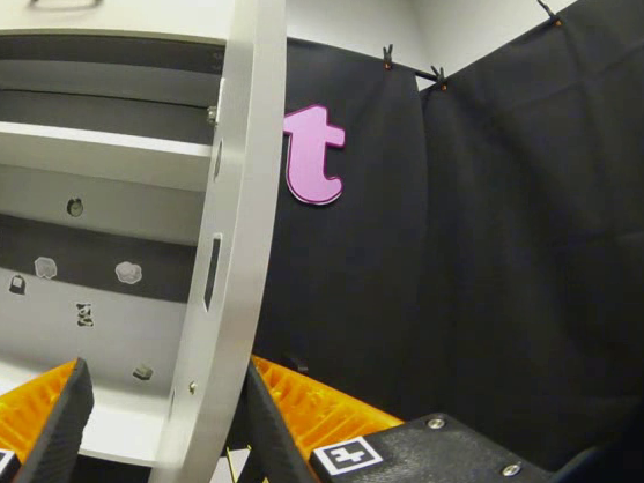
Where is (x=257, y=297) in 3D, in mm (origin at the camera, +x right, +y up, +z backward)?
(-21, -22, -125)

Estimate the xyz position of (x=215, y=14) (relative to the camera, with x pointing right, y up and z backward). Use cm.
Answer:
(-11.2, 34.0, -39.1)

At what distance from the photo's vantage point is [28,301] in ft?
1.624

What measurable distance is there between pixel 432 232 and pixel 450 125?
37.8 centimetres

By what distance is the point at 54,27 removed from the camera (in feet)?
1.004

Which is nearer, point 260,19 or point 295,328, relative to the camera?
point 260,19

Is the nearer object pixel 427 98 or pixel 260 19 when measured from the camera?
pixel 260 19

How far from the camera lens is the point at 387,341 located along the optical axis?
966 mm

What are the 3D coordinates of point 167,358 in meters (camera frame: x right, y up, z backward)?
(-0.257, -0.249, -0.598)

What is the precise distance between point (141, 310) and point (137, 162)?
0.319m

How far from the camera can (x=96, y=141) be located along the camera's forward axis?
327 millimetres

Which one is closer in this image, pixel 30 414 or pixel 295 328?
pixel 30 414

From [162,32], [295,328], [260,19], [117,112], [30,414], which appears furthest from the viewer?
[295,328]

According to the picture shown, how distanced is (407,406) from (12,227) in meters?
1.077

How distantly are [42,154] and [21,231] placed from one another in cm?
21.9

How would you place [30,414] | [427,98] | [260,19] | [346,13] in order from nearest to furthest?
1. [30,414]
2. [260,19]
3. [427,98]
4. [346,13]

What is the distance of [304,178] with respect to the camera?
90.5 cm

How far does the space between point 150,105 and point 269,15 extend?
0.548 m

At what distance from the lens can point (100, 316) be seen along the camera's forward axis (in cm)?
55.1

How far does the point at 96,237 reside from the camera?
1.804ft

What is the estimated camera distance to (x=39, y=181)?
1.643 feet

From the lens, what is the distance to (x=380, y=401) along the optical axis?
96.1cm

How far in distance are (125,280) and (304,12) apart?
1.731 metres
